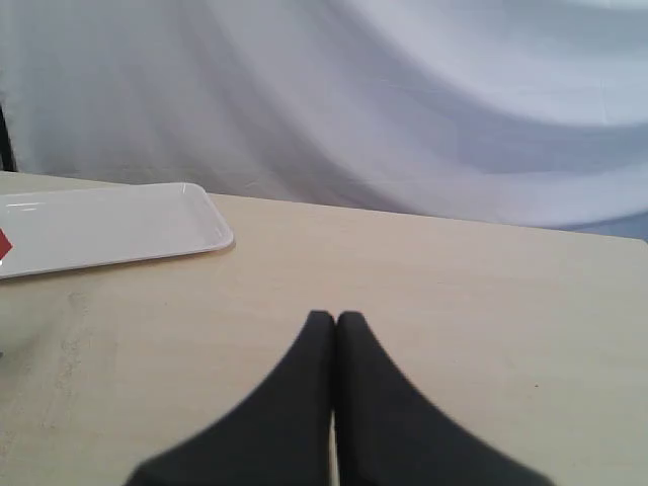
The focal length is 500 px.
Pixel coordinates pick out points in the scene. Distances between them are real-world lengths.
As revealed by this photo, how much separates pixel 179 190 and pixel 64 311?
0.270 m

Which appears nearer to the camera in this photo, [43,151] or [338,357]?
[338,357]

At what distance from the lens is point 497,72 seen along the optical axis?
1.113 metres

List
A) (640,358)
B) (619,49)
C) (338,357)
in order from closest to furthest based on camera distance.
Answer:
(338,357) < (640,358) < (619,49)

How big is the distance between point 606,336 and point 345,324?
1.560 ft

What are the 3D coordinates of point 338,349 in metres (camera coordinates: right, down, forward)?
(0.003, 0.025, 0.099)

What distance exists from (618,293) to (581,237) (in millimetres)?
139

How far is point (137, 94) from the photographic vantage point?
1.137m

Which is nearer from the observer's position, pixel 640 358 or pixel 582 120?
pixel 640 358

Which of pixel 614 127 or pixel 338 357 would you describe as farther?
pixel 614 127

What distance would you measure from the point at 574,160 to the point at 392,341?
0.976m

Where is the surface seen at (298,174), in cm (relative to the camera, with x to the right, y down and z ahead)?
(-6.1, -11.9, 122.7)

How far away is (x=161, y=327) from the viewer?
0.438 m

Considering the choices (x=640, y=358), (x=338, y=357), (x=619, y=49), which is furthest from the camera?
(x=619, y=49)

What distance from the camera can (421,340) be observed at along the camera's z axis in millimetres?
458

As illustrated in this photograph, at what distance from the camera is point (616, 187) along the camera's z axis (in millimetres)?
1253

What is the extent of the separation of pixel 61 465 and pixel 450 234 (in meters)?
0.497

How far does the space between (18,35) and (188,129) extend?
1.275 ft

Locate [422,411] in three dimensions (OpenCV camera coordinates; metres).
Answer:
(0.015, 0.028, 0.075)

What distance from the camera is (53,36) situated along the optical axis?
3.495 ft

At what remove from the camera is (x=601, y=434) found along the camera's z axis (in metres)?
0.379

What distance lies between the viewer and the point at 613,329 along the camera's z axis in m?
0.504

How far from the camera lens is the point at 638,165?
122.4cm
